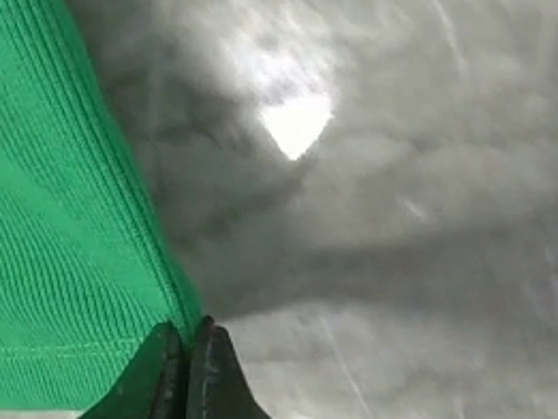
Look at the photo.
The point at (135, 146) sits 16.0 cm from the camera.
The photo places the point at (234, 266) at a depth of 16.4 cm.
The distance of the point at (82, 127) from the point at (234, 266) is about 4.0 cm.
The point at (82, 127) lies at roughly 15.0 cm from the camera.
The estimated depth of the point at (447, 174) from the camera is 14.3 cm.
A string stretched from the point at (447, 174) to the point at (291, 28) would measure 3.6 cm.
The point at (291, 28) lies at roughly 14.1 cm from the camera.
